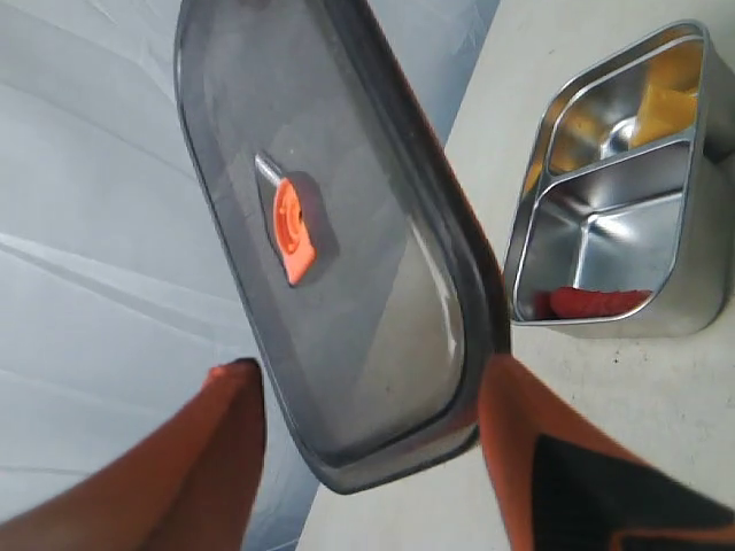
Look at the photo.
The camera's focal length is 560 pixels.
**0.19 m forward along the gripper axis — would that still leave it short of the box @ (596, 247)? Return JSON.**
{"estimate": true}

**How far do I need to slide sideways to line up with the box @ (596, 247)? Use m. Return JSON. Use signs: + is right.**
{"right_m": 0.18}

